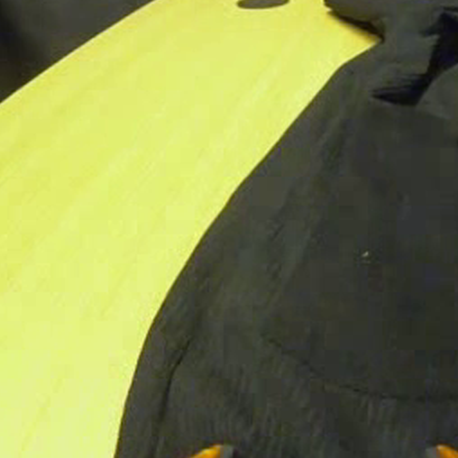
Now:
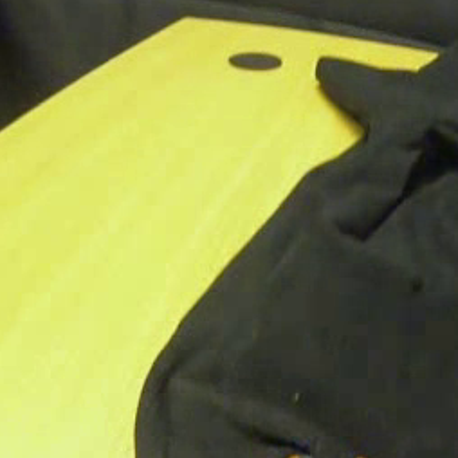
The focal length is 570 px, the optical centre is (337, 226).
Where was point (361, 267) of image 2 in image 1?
[407, 122]
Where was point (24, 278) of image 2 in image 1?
[65, 184]
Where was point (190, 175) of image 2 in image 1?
[219, 87]
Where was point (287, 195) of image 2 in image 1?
[316, 93]
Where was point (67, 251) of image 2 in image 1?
[106, 157]
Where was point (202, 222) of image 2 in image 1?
[238, 119]
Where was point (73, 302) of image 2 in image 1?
[117, 194]
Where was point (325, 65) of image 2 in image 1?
out of view
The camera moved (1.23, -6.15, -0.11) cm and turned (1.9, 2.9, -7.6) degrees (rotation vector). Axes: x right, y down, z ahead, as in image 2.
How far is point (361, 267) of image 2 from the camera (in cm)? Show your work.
Match in image 1: (407, 122)
Lens distortion: too large to triangulate
Depth by eye ≈ 26.3 cm
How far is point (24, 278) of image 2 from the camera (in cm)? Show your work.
Match in image 1: (65, 184)
Lens distortion: too large to triangulate
Depth by eye ≈ 24.6 cm
